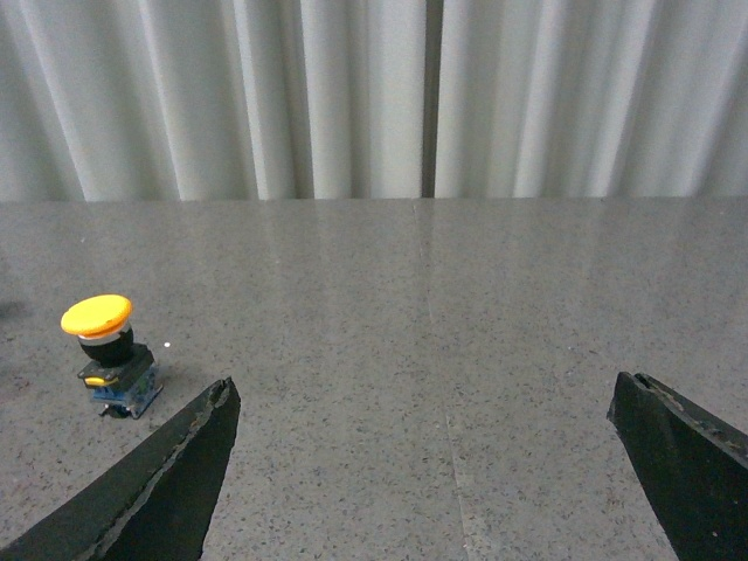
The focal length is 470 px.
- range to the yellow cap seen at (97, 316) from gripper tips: 25.4 cm.
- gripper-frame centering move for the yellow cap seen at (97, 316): Left 17.8 cm; down 8.8 cm.
